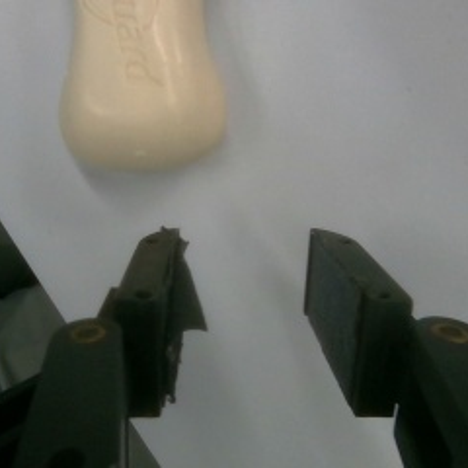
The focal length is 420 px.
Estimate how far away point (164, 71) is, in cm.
11.2
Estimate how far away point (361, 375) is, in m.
0.075
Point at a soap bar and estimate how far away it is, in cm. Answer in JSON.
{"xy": [141, 100], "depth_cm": 11.3}
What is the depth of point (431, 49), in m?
0.131
